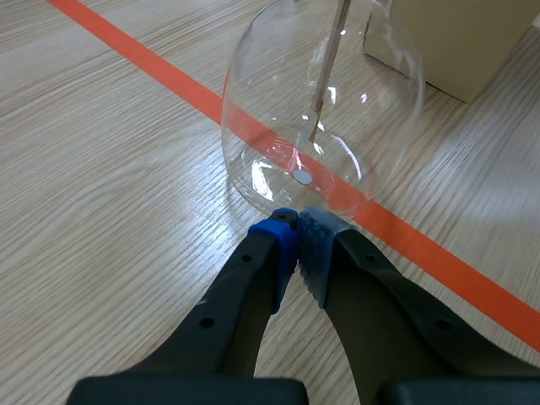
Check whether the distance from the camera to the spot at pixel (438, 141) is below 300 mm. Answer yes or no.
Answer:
yes
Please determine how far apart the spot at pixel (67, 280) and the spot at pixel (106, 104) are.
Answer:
123 mm
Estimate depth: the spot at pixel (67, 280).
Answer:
155 mm
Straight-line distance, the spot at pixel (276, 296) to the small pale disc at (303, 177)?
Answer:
107 mm
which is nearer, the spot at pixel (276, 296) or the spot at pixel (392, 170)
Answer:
the spot at pixel (276, 296)
